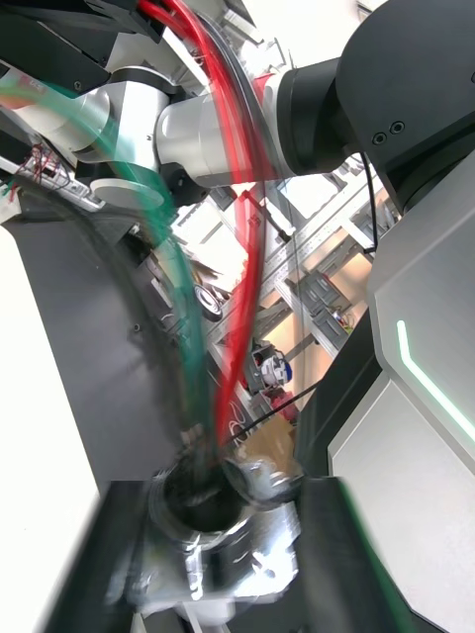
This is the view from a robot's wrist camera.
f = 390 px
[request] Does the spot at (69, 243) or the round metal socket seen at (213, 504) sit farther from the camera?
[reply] the spot at (69, 243)
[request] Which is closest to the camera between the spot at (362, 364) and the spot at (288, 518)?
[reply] the spot at (288, 518)
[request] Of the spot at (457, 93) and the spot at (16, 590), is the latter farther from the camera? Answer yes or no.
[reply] yes
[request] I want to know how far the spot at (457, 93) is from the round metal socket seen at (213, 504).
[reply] 26.8 cm
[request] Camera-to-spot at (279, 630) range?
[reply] 32.5 cm
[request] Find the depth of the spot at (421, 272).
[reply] 19.5 cm
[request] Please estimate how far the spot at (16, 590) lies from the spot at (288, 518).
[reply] 43.7 cm
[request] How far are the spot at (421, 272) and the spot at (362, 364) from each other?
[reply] 7.6 cm
